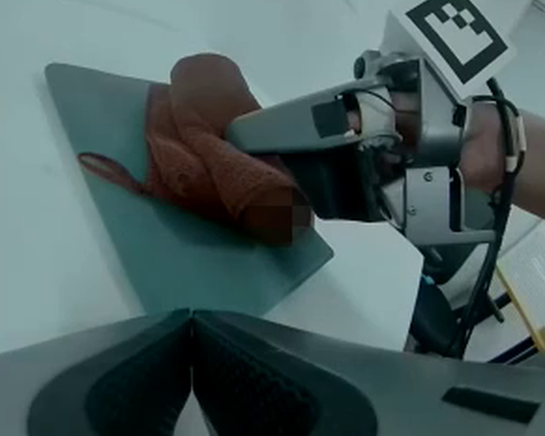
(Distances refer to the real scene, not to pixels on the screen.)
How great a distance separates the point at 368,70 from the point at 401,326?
0.228 m

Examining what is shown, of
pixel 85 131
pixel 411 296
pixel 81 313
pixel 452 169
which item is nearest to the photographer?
pixel 81 313

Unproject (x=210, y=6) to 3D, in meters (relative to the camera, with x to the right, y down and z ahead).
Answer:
(-0.109, -0.452, 0.497)

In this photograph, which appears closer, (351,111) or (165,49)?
(351,111)

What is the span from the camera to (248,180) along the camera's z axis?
14.6 centimetres

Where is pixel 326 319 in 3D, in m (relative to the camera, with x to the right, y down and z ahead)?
(0.039, 0.070, 0.202)

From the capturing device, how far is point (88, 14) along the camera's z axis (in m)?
0.287

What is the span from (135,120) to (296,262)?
15.2cm

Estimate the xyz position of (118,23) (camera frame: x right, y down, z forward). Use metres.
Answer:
(-0.222, -0.302, 0.328)

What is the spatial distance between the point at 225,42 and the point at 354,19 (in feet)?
1.887

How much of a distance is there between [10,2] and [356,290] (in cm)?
49.7

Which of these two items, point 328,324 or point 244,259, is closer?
point 244,259

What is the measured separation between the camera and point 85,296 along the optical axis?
0.326 ft

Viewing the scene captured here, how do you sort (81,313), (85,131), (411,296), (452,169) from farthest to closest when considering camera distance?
1. (411,296)
2. (452,169)
3. (85,131)
4. (81,313)

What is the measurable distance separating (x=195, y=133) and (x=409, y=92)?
5.37 inches

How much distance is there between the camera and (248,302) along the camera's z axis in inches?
6.21

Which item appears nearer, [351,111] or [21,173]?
[21,173]

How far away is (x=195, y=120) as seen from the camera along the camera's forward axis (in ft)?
0.574

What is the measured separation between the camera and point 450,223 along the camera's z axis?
0.176m

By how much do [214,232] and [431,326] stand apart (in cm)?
132.0

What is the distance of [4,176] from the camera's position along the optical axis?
9.7cm

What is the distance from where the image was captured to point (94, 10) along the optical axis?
12.23 inches

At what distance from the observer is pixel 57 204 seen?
0.365 ft
